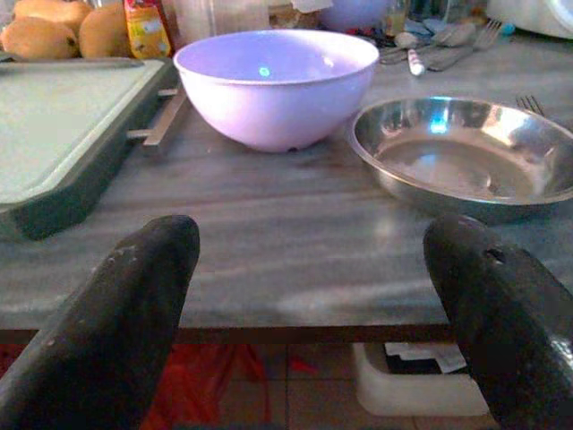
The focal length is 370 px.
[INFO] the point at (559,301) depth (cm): 6
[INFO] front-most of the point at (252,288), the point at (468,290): point at (468,290)
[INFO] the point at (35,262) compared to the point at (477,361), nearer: point at (477,361)
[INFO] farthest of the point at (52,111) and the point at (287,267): point at (52,111)
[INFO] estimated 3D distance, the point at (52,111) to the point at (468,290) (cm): 33
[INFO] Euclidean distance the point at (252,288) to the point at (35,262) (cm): 11
